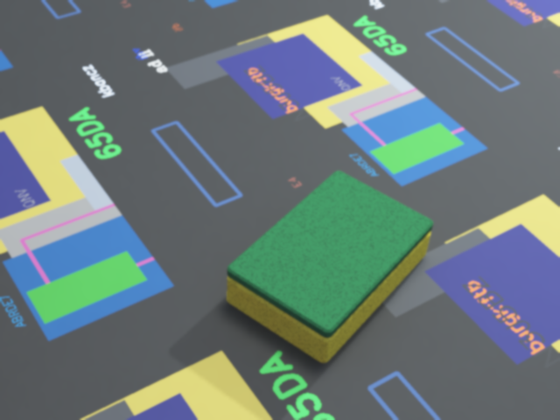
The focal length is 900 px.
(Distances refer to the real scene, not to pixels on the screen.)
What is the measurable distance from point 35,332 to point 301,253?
0.131m

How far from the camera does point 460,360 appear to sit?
0.427 m

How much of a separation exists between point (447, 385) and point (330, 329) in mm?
63

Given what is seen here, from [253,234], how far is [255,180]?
42mm

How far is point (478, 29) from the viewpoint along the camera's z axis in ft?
2.078

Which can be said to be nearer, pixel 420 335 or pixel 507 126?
pixel 420 335

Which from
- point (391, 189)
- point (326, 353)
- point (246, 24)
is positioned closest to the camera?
point (326, 353)

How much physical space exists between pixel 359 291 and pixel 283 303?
36 mm

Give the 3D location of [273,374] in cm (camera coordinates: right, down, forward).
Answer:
(-0.3, 7.5, 41.6)

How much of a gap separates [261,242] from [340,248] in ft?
0.127

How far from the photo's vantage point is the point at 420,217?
0.458 meters

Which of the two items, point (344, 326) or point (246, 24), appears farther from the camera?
point (246, 24)

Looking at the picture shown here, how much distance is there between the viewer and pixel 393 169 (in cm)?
52.2

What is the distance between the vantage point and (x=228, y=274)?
0.428 meters

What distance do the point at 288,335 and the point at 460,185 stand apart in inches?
6.02

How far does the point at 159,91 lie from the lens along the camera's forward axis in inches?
22.16

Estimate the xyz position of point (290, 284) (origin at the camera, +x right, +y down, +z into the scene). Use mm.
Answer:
(5, 35, 421)

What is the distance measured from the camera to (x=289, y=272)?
426 mm

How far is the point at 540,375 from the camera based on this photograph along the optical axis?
42.3cm

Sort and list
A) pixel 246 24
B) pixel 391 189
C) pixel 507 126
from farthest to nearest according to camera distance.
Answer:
pixel 246 24 → pixel 507 126 → pixel 391 189

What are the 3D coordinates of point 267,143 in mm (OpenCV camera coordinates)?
(-7, -39, 533)

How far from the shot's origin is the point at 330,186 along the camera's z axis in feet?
1.544
